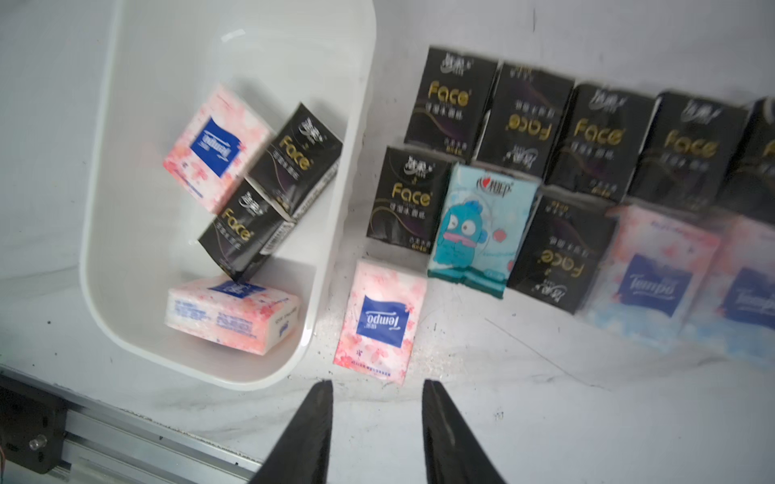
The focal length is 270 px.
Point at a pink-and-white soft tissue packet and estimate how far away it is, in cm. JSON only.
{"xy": [386, 293], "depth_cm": 14.2}
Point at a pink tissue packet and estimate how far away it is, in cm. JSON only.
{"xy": [214, 153], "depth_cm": 16.5}
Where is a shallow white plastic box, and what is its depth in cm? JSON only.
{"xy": [289, 51], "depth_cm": 17.1}
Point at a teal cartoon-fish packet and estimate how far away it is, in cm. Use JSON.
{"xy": [488, 202], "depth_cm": 13.6}
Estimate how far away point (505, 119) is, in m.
0.14
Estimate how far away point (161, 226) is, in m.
0.19
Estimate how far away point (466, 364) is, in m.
0.15
